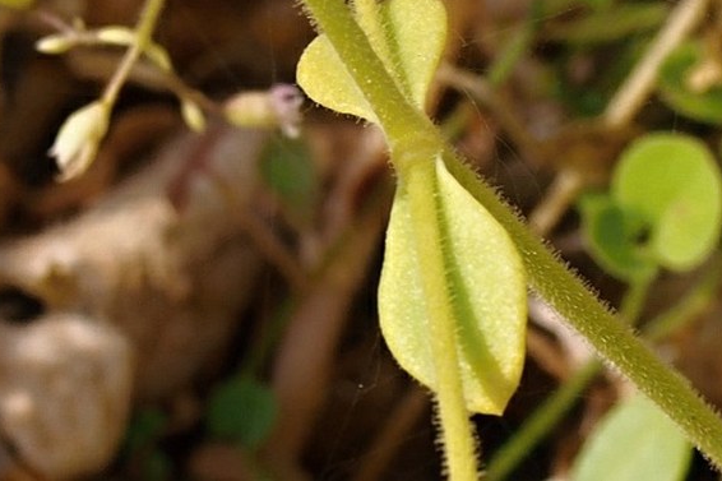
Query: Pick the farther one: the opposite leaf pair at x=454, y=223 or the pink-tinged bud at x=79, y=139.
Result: the pink-tinged bud
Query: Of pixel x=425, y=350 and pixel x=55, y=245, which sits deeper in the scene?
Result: pixel x=55, y=245
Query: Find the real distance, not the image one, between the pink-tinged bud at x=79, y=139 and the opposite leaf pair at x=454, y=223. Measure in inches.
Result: around 1.4 inches
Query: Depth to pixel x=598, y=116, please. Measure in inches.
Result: around 7.8 inches
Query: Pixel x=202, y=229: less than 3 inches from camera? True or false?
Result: false
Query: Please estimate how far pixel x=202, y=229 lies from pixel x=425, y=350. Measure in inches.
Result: around 3.4 inches
